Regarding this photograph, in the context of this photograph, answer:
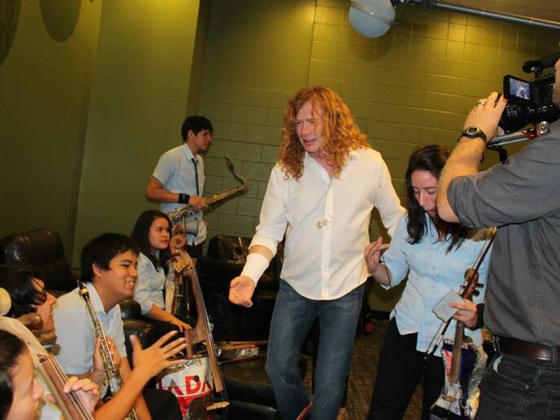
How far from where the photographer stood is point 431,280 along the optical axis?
7.63 feet

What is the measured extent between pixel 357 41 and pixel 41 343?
5.52 meters

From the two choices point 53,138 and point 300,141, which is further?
point 53,138

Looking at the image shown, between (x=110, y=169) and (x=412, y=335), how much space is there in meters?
4.03

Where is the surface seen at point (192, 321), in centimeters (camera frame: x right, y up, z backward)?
(-58, -74, -406)

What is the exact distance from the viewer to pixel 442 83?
269 inches

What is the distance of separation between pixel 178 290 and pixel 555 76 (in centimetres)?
296

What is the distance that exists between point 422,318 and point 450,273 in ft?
0.66

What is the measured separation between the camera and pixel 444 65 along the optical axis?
6.81m

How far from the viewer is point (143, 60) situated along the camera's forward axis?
570 centimetres

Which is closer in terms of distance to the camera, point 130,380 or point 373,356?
point 130,380

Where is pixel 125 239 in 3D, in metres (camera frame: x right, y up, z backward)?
(-0.72, -0.14, -2.85)

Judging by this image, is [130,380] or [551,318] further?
[130,380]

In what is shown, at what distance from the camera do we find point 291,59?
6.65m

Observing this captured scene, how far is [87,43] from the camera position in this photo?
5.29m

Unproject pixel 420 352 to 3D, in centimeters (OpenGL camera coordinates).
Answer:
(53, -53, -230)

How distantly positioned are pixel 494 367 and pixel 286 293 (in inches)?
46.2

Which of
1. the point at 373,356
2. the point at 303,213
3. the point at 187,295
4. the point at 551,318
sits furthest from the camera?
the point at 373,356

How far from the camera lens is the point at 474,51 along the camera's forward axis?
22.4 ft

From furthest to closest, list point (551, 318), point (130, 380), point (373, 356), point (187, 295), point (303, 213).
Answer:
point (373, 356) → point (187, 295) → point (303, 213) → point (130, 380) → point (551, 318)

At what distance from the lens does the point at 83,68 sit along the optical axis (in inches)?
208

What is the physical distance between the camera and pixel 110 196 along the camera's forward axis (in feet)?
18.7

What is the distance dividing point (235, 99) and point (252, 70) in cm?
37
